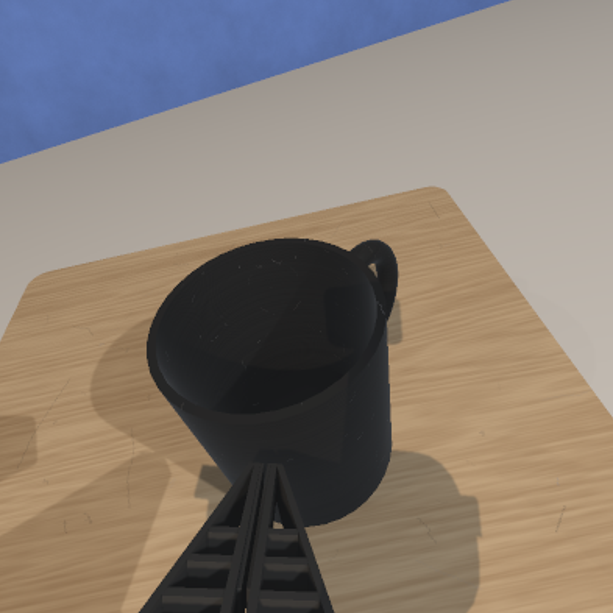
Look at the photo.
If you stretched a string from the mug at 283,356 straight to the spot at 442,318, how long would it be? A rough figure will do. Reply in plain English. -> As the crow flies, the mug at 283,356 to the spot at 442,318 is 9 centimetres.
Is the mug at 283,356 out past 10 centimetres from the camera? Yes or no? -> yes
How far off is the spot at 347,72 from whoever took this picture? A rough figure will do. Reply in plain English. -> The spot at 347,72 is at a depth of 53 centimetres.
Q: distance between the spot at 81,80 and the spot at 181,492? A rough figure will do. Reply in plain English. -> The straight-line distance between the spot at 81,80 and the spot at 181,492 is 52 centimetres.
